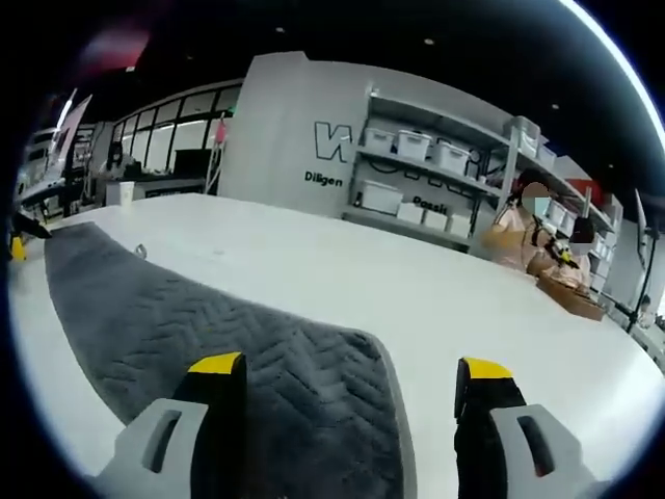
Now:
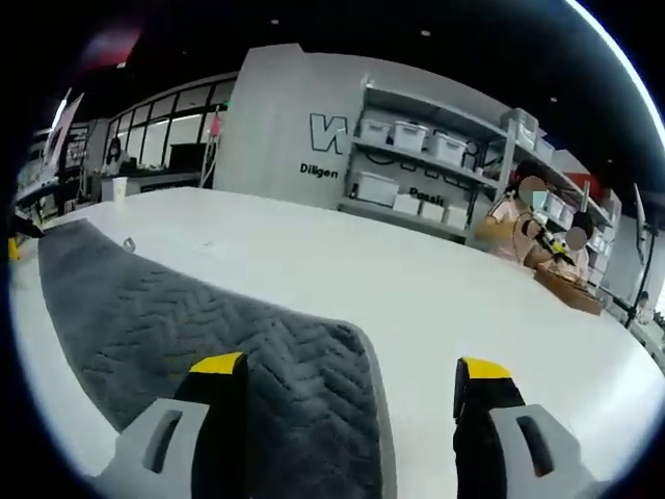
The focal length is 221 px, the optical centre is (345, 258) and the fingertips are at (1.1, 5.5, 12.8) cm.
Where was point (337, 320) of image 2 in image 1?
[353, 328]
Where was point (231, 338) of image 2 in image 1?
[254, 346]
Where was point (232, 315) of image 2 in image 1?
[253, 325]
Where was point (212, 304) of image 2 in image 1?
[233, 313]
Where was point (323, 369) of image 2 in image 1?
[344, 375]
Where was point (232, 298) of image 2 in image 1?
[252, 308]
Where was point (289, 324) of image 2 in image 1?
[309, 334]
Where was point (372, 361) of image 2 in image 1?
[388, 366]
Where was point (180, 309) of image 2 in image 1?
[199, 318]
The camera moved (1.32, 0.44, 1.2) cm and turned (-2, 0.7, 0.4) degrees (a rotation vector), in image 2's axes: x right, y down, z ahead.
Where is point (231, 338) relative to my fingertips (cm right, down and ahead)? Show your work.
Match in image 1: (254, 346)
Lens distortion: too large to triangulate
Depth by eye ≈ 14.1 cm
Right of the camera ≈ -8.5 cm
Down from the camera ≈ 5.9 cm
From the fingertips = (right, down, depth) - fingertips = (-8.5, 5.9, 14.1) - (1.1, 5.5, 12.8) = (-9.6, 0.4, 1.3) cm
Would the fingertips close on that exact spot? no
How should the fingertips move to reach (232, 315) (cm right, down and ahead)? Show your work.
Match in image 1: (253, 325)
Lens distortion: too large to triangulate
Depth by eye ≈ 16.4 cm
Right of the camera ≈ -9.5 cm
Down from the camera ≈ 4.8 cm
From the fingertips = (right, down, depth) - fingertips = (-9.5, 4.8, 16.4) - (1.1, 5.5, 12.8) = (-10.6, -0.7, 3.6) cm
Would the fingertips close on that exact spot? no
